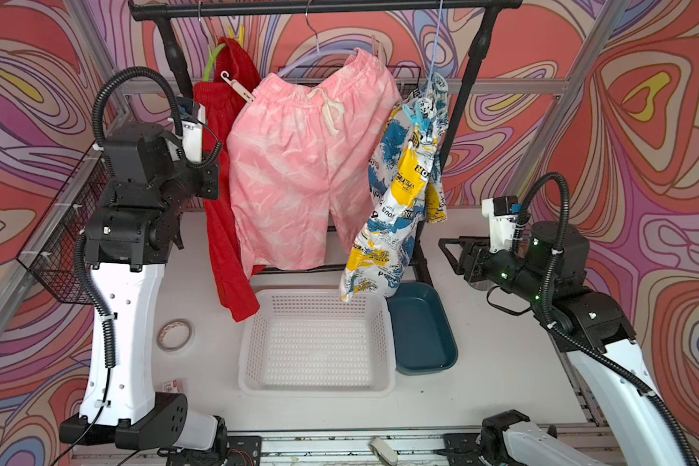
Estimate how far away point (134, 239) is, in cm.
37.9
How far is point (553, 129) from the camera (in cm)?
99.3
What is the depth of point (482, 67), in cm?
67.3
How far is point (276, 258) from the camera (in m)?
0.89
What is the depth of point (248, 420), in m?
0.87
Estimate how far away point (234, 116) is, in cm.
62.0
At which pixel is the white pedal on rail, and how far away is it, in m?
(376, 445), 0.745 m
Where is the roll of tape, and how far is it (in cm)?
(177, 336), 92.4 cm
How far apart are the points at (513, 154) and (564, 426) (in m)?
0.78
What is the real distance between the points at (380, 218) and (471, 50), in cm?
36.9
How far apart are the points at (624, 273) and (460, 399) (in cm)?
45.8
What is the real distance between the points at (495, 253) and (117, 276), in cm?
54.0
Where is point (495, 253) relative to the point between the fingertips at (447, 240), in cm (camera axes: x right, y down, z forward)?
4.3, 2.1, -9.9
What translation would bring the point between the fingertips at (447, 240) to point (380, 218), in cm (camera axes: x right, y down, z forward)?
-13.5, -4.0, -4.2
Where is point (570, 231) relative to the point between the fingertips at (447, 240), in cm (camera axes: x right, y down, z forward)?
9.8, -1.2, -19.5
